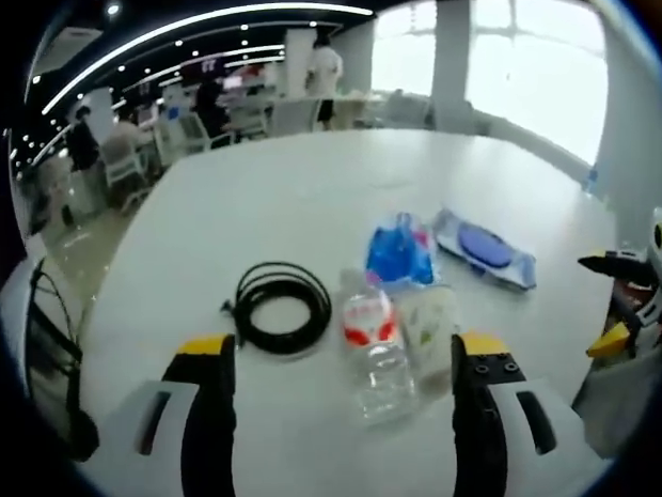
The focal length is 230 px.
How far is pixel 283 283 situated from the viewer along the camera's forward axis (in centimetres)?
27.7

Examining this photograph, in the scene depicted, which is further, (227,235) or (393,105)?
(393,105)

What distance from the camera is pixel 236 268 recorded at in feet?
1.01

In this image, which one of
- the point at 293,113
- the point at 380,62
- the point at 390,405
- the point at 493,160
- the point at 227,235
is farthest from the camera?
the point at 380,62

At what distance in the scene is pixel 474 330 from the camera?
0.22 metres

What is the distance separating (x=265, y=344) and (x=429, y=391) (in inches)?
6.82

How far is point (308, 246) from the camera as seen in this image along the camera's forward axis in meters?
0.34

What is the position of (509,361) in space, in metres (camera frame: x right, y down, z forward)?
(0.075, 0.049, 0.064)

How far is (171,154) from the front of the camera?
268.7 centimetres

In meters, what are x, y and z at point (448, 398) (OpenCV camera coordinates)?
(0.116, 0.152, 0.168)

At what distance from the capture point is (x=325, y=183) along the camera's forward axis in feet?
1.68

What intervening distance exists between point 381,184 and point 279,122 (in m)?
1.16

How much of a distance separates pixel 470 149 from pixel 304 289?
106.2 centimetres

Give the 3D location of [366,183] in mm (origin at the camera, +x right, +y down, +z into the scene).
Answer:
(83, -153, 513)

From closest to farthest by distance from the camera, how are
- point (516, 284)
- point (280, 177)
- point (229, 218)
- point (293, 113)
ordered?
point (516, 284) < point (229, 218) < point (280, 177) < point (293, 113)

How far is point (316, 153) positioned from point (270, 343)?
0.63 metres

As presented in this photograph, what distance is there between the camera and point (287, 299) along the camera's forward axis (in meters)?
0.27

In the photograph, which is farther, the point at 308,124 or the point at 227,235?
the point at 308,124

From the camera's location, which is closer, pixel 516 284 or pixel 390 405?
pixel 390 405

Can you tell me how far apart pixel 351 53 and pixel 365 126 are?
3058 mm

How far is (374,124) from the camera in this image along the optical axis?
7.382 feet

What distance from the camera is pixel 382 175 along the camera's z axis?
0.55 metres

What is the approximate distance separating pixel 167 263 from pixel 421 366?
395 millimetres
